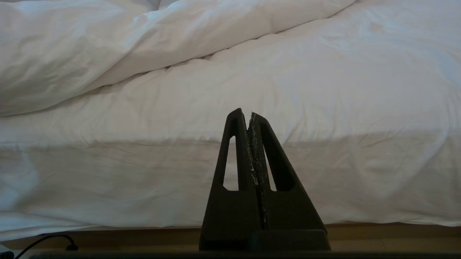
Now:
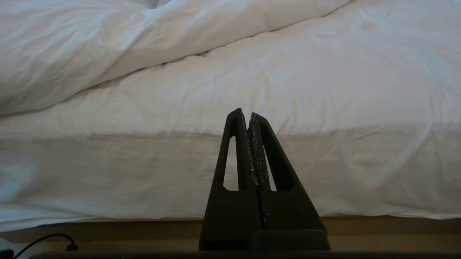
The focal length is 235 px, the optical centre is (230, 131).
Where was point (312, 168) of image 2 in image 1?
[322, 175]
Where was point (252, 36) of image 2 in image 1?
[257, 38]
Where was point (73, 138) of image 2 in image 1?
[74, 146]
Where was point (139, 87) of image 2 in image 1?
[143, 92]
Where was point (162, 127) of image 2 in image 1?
[166, 134]
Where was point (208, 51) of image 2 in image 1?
[212, 54]
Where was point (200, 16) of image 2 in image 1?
[204, 18]
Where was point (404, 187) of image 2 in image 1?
[417, 194]
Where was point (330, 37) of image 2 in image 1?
[337, 39]
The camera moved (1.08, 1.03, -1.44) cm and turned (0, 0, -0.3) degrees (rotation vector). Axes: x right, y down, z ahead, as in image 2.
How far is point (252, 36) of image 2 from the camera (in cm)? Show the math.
Match in image 1: (257, 38)
Lens distortion: small
With the camera's turn undone = (257, 38) rotated by (0, 0, 0.3) degrees = (257, 38)
Disparity in x = 257 - 252 = 5 px, too small to triangulate
Depth ≈ 52.8 cm
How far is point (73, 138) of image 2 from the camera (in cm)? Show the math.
Match in image 1: (74, 146)
Lens distortion: small
With the camera's turn undone = (74, 146) rotated by (0, 0, 0.3) degrees = (74, 145)
Disparity in y = 145 - 138 = 7 px, too small to triangulate
Depth ≈ 37.6 cm
